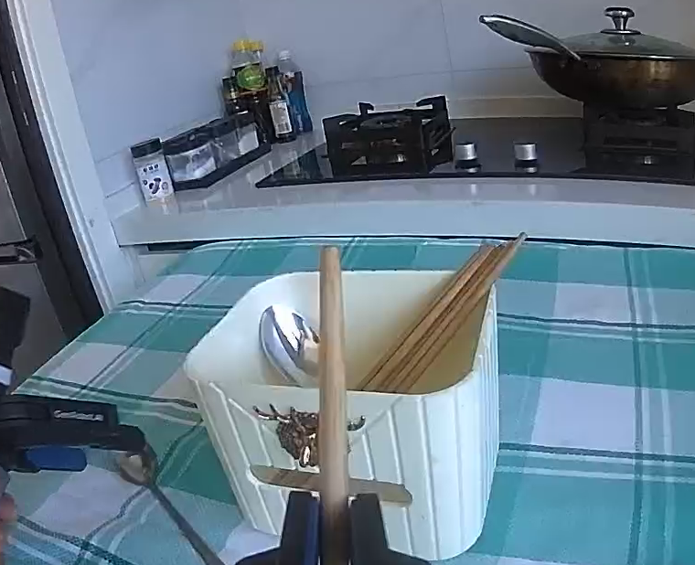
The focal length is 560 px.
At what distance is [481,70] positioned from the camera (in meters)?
1.128

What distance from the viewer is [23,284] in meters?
1.020

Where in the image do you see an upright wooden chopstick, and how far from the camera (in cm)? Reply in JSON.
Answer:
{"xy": [331, 385], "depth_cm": 14.0}

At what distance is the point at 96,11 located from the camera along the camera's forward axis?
848 mm

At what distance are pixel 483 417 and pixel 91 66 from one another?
887mm

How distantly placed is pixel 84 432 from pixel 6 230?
34.55 inches

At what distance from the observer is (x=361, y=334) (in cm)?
37.8

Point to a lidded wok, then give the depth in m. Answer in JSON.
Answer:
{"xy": [624, 69], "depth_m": 0.671}

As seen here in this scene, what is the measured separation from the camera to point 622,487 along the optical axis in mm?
313

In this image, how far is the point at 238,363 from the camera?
0.346 meters

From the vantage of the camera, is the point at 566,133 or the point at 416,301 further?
the point at 566,133

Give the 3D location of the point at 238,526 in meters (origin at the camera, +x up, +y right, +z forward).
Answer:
(-0.160, -0.073, 0.343)

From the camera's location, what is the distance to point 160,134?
102.4 centimetres

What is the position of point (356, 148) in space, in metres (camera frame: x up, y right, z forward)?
(0.231, 0.016, 0.947)

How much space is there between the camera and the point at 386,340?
1.223 feet

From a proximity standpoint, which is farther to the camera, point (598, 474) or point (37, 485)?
point (37, 485)

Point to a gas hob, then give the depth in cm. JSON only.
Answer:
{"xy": [512, 154], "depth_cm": 81.8}

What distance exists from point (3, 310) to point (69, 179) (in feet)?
2.039

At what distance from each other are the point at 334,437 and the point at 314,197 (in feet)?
2.202

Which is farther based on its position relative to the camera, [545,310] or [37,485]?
[545,310]

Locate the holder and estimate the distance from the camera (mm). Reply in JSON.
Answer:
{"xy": [431, 457], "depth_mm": 256}
